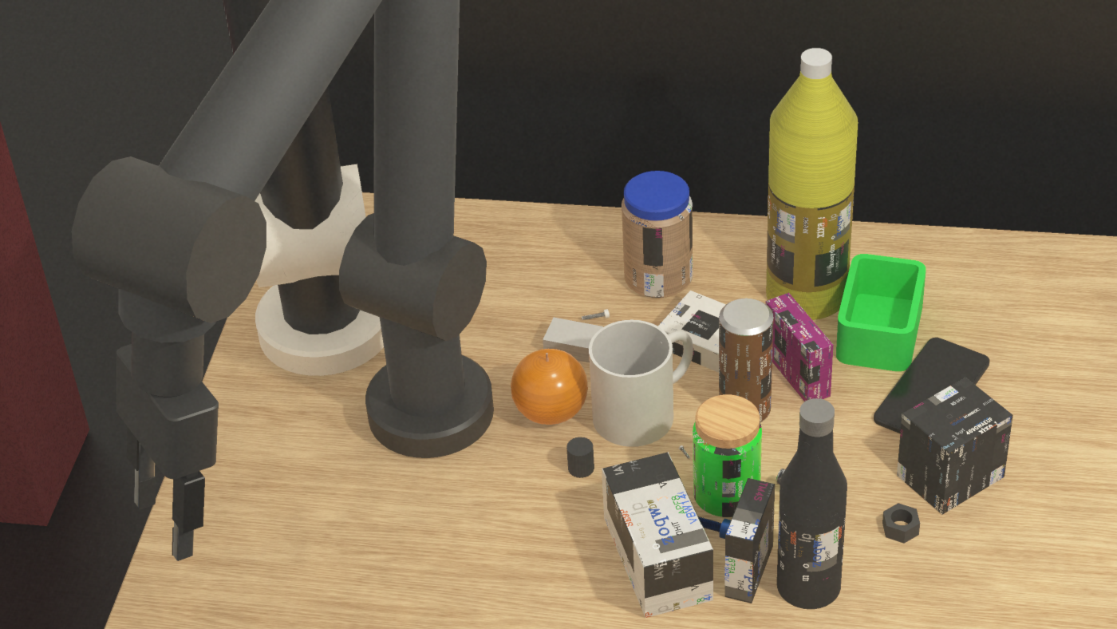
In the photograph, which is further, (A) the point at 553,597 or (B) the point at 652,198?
(B) the point at 652,198

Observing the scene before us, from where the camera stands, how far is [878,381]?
7.012 feet

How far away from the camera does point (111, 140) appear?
4.056 metres

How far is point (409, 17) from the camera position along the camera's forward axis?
5.965 feet

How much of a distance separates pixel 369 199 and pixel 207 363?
4.117 feet

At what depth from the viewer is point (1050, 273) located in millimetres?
2246

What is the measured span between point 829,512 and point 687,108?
0.791m

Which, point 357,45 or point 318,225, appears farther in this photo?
point 357,45

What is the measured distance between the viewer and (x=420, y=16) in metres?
1.818

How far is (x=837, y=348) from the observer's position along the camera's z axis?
2155 mm

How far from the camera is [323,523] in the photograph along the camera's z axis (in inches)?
79.94

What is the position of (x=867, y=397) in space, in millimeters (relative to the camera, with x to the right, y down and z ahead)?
(317, 85, 2120)

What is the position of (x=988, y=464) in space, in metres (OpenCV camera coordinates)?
(0.414, 0.144, 1.995)

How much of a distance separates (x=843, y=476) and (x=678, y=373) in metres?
0.318

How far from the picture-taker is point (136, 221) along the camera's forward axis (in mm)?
1514

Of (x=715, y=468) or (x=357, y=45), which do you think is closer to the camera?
(x=715, y=468)

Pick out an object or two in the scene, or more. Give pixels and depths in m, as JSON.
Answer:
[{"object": "jar", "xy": [657, 234], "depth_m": 2.179}, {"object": "mug", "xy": [637, 397], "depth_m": 2.039}]

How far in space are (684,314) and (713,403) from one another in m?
0.235
